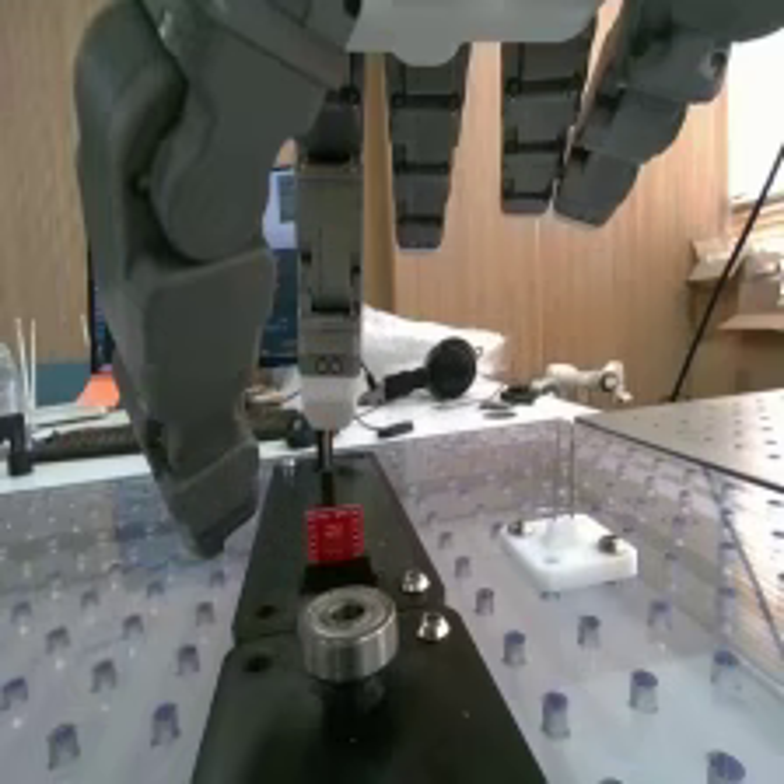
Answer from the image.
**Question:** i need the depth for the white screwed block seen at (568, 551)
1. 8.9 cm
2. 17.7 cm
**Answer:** 2. 17.7 cm

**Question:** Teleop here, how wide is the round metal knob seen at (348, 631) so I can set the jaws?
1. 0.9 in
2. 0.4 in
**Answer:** 1. 0.9 in

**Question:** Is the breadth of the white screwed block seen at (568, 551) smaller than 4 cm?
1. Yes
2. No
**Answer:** 1. Yes

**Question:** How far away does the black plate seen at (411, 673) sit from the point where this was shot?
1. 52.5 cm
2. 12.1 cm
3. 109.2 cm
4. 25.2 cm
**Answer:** 2. 12.1 cm

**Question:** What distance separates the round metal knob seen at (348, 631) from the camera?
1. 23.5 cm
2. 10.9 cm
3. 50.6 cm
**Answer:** 2. 10.9 cm

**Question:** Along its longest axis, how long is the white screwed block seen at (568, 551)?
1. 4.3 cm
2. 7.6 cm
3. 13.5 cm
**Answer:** 1. 4.3 cm

